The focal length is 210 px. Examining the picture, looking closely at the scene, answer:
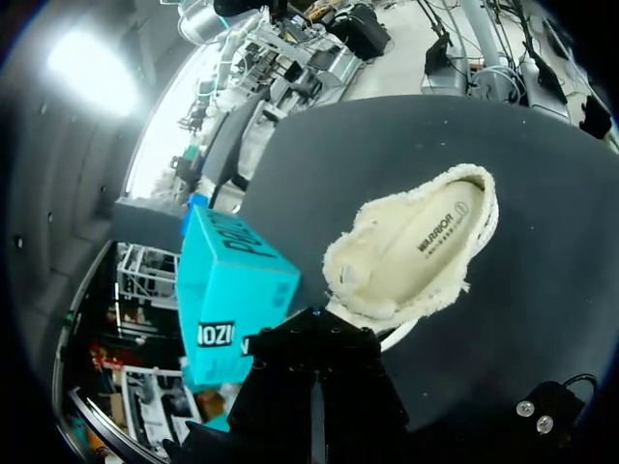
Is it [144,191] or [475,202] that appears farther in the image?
[144,191]

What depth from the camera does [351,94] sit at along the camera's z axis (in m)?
1.53

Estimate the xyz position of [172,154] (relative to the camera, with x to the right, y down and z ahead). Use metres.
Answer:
(-3.398, -1.995, 3.649)

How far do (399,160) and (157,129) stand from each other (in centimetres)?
533.3

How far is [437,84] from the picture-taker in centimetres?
62.4

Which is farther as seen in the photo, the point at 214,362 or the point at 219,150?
the point at 219,150

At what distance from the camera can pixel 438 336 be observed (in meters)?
0.18

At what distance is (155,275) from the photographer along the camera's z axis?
294.7cm

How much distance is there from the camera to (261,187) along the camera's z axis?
562mm

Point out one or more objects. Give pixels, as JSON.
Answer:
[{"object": "shoe", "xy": [417, 247]}]

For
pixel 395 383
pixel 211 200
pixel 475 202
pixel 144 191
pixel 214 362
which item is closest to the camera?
pixel 475 202

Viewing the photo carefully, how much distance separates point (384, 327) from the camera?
0.476 feet

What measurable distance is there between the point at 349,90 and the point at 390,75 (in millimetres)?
450

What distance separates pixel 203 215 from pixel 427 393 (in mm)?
551

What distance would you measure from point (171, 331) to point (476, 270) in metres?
4.24

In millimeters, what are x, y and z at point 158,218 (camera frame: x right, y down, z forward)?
(-1313, -163, 1320)

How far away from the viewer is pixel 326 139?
1.306 ft

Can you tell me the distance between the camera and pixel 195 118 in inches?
42.80
